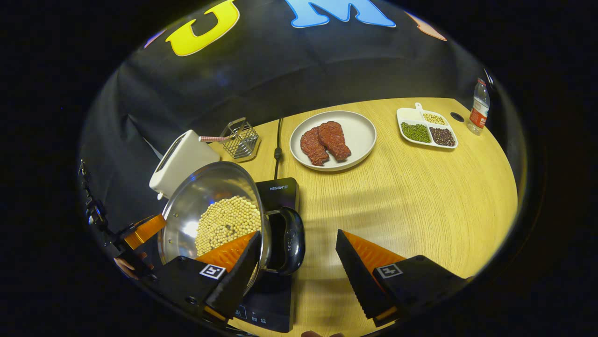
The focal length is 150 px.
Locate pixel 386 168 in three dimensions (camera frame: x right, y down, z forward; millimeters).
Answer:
(173, -8, 265)

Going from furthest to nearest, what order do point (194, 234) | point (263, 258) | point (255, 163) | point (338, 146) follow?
point (255, 163), point (338, 146), point (194, 234), point (263, 258)

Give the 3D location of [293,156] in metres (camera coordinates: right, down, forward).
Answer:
(-0.018, -0.044, 0.372)

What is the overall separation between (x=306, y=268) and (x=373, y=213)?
15.5 cm

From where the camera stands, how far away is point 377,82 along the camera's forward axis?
36.9cm

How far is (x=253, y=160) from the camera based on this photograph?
41.3 cm

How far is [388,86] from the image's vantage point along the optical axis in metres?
0.372

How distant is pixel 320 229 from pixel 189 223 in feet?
0.852

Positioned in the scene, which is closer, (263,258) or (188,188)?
(263,258)

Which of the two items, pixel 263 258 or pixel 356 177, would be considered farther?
pixel 356 177

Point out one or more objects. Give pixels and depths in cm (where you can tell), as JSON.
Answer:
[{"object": "cooktop", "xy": [280, 192], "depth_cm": 24.8}, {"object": "bottle", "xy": [479, 110]}, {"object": "pot", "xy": [210, 206], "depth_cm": 24.7}, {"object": "power cord", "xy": [278, 140]}]

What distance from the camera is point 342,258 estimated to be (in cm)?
11.4

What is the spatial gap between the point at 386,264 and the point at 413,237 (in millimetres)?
165

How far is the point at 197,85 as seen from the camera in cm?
38.0

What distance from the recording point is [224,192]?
0.245 metres

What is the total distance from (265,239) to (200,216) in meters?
0.208

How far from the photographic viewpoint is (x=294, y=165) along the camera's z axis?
35.3cm

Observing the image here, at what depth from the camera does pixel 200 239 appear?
0.682 feet
